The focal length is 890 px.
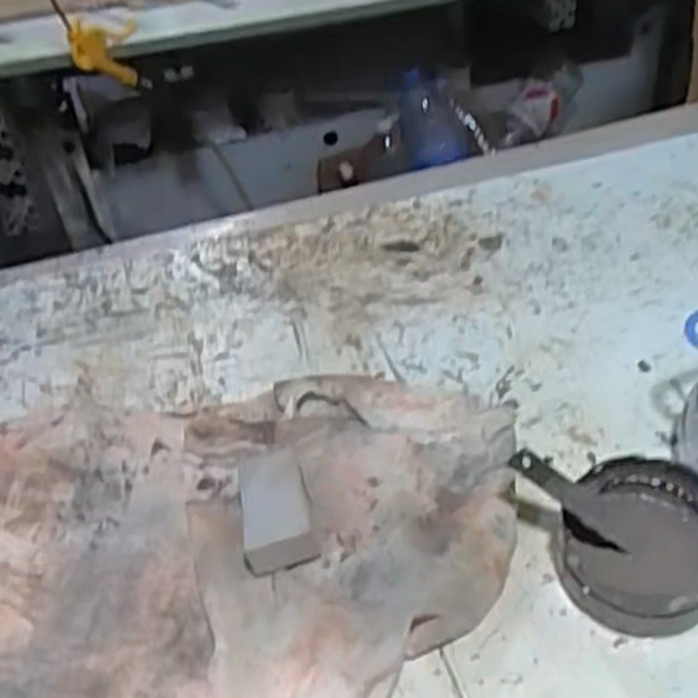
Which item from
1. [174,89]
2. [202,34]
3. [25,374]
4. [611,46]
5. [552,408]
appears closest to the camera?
[552,408]

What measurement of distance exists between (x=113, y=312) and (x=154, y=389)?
11.1cm

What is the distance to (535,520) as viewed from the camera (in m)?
0.54

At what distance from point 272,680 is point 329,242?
40.6 centimetres

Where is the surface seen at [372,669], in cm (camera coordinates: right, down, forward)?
(1.2, 15.6, 44.1)

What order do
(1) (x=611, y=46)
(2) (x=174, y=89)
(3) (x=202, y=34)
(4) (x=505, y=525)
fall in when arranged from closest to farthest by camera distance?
(4) (x=505, y=525) → (3) (x=202, y=34) → (2) (x=174, y=89) → (1) (x=611, y=46)

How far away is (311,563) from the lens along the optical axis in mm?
514

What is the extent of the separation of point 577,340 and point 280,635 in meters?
0.31

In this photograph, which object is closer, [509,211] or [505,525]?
[505,525]

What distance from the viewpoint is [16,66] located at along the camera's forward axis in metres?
1.28

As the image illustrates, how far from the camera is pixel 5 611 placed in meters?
0.52

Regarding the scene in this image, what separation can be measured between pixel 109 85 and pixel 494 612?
1985 millimetres

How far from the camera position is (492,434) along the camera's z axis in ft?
1.83

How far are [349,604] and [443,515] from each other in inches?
3.04

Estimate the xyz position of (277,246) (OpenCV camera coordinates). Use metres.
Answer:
(-0.061, -0.088, 0.771)

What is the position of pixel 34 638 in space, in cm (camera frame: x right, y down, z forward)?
(-16.9, 15.6, 50.1)

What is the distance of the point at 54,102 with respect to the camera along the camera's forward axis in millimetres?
1843

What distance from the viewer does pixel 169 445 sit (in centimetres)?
58.0

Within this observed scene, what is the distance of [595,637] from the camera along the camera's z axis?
474 millimetres

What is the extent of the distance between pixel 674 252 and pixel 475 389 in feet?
0.74

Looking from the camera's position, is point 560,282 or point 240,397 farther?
point 560,282

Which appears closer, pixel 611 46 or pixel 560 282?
pixel 560 282

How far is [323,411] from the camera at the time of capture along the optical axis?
0.58 metres
